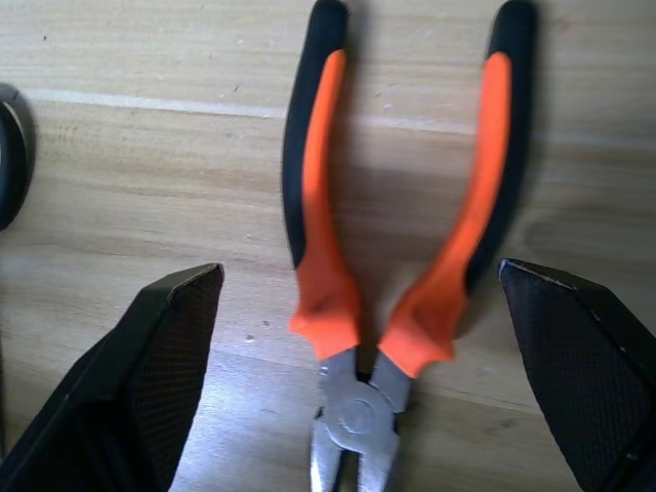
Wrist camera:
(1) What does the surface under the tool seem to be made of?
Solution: It seems to be made of light-coloured wood or a wood-look material.
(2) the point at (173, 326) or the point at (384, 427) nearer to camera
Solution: It looks like the point at (173, 326) is nearer.
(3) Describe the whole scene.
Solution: A pair of pliers with orange and black handles lies open on a pale wood-grain surface, with its metal jaws toward the bottom of the photo. Two dark gripper fingers reach in from the lower left and lower right. Part of a black curved object shows at the left edge.
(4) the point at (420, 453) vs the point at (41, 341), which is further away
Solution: The point at (41, 341) is deeper.
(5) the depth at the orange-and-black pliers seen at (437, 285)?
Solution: Roughly 10.7cm from the viewpoint.
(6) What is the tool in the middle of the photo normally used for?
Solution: Gripping, bending or cutting wire
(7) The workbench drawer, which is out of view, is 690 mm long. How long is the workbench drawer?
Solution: The workbench drawer is 690 mm long.
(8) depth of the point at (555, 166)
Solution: Around 11.5cm.
